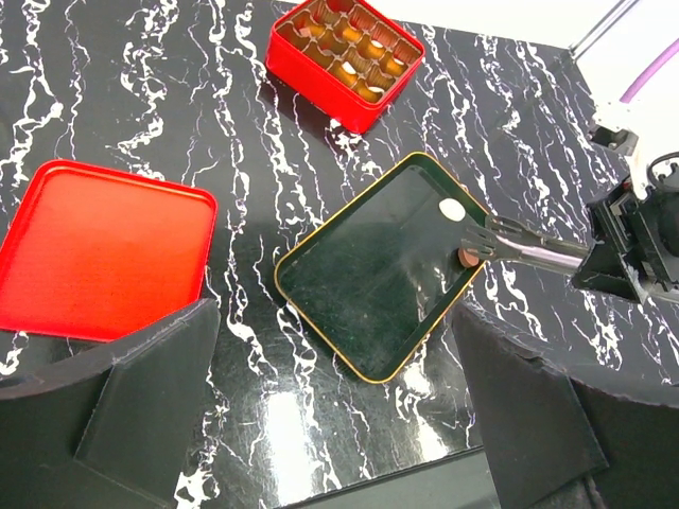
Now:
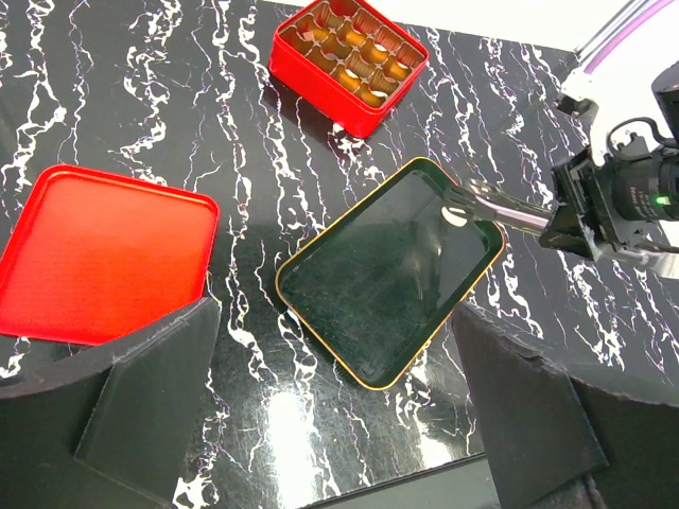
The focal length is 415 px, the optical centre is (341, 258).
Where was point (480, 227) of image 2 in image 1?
[477, 221]
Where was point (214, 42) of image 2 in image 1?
[211, 39]
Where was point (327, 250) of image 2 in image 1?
[325, 245]
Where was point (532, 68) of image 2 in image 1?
[527, 65]
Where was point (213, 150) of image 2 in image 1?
[211, 145]
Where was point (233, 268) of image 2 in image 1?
[232, 263]
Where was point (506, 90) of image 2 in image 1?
[502, 87]
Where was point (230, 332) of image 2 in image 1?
[229, 326]
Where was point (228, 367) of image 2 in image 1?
[228, 361]
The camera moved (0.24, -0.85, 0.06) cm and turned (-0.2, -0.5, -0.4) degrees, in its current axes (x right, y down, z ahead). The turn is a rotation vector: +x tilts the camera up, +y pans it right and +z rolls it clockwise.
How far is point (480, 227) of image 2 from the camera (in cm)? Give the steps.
Same point in image 1: (477, 221)
Lens distortion: small
Without the rotation = (477, 221) rotated by (0.2, 0.5, 0.4) degrees = (481, 220)
Shift in y = 220 - 227 = -7 px, too small to triangulate
Depth ≈ 60.8 cm
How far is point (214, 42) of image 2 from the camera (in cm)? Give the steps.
Same point in image 1: (211, 39)
Lens distortion: small
Without the rotation = (211, 39) rotated by (0.2, 0.5, 0.4) degrees = (216, 37)
Shift in y = 37 - 42 = -5 px, too small to triangulate
Depth ≈ 58.6 cm
